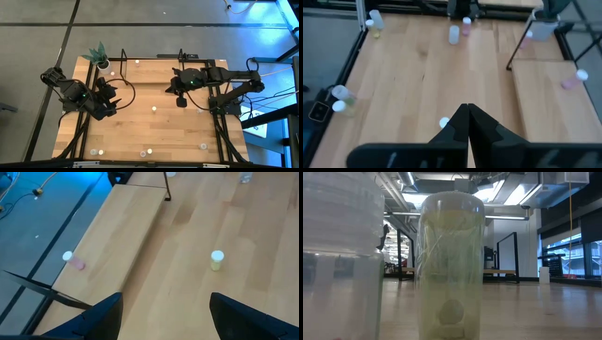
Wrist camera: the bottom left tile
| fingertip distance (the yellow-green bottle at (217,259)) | 31.8 centimeters |
